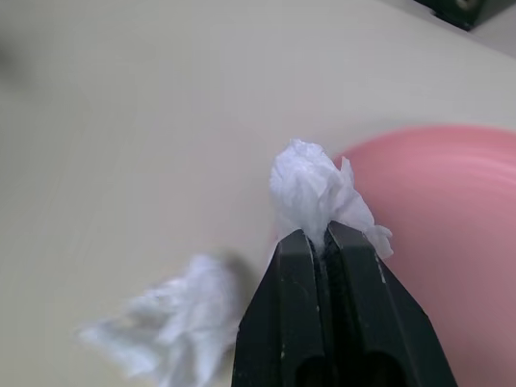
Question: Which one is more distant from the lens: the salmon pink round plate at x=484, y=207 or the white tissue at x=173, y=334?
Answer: the salmon pink round plate

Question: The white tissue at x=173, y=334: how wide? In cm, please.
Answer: 5.3 cm

